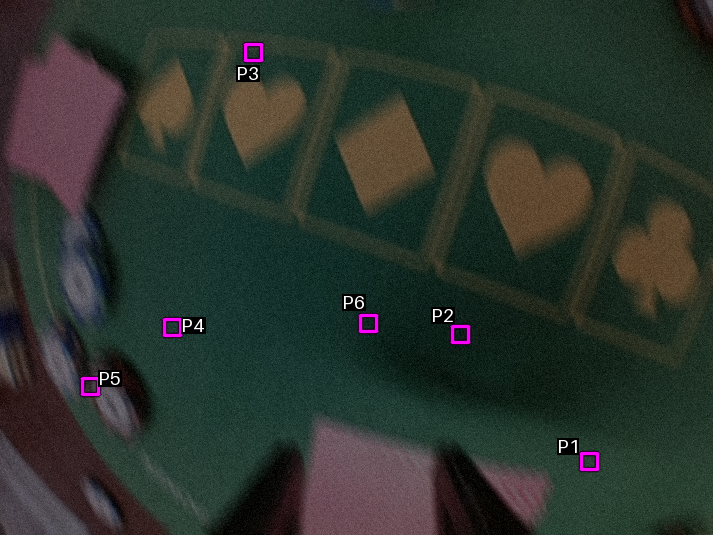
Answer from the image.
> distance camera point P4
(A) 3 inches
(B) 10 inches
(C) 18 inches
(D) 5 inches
(D) 5 inches
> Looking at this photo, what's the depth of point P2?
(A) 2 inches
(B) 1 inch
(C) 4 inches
(C) 4 inches
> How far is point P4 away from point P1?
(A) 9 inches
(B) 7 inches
(B) 7 inches
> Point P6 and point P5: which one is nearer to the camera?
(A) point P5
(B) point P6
(B) point P6
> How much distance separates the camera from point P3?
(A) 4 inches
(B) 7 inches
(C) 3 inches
(A) 4 inches
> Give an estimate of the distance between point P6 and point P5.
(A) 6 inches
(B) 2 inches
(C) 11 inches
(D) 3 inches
(A) 6 inches
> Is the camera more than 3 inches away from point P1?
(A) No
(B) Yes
(B) Yes
